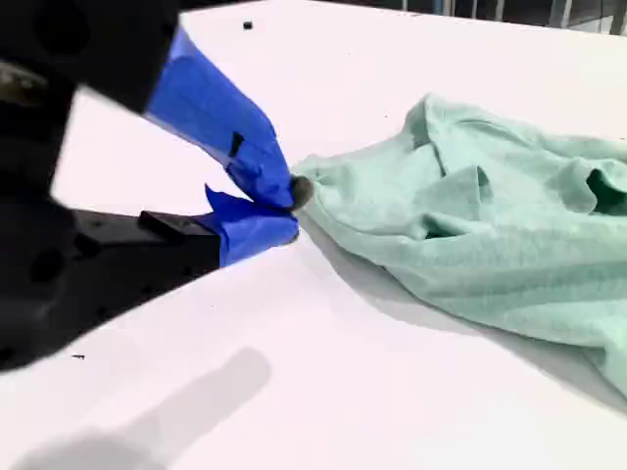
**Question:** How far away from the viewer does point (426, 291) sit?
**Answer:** 15.2 centimeters

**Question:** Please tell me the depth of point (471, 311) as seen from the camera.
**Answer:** 14.6 centimeters

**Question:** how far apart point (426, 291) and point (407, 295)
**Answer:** 0.9 centimeters

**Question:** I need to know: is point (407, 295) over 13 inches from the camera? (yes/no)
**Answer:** no

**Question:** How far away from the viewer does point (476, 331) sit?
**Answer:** 14.4 centimeters

